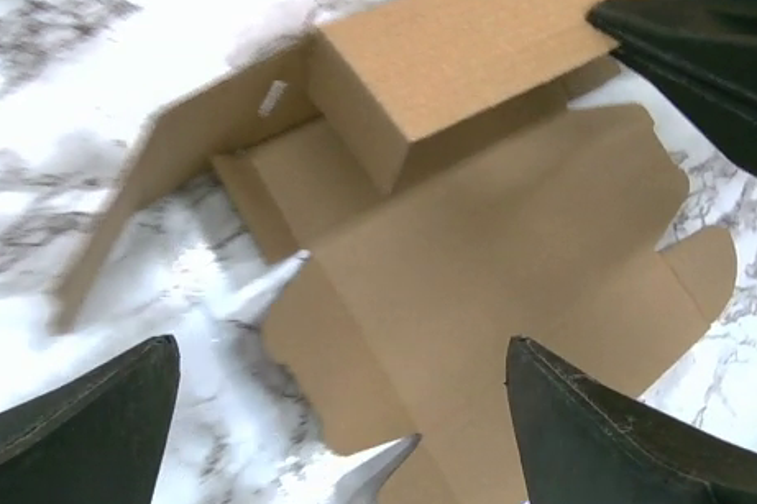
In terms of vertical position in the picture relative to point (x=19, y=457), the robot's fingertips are further up.
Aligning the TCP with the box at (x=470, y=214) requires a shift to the right.
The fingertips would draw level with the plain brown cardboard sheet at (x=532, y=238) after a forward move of 13.8cm.
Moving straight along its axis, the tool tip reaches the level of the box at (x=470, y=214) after 13.8cm.
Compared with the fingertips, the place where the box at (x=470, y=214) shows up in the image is higher.
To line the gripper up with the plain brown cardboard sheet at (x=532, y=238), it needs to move 8.9cm right.
